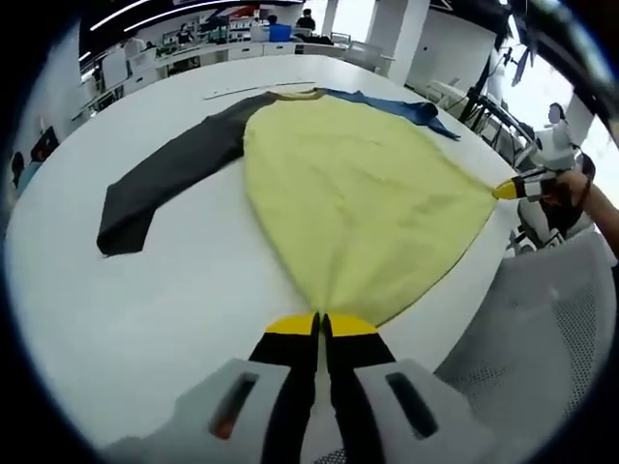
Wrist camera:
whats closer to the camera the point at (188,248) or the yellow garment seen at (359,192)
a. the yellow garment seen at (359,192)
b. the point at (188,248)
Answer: b
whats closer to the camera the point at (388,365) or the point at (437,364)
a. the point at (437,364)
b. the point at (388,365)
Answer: b
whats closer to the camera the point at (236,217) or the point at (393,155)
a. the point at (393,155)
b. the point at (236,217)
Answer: b
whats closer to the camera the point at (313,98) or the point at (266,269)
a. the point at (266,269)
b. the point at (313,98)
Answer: a
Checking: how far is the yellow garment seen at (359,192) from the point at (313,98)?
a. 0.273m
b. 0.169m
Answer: a
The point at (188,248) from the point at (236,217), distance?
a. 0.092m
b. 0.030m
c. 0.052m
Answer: c
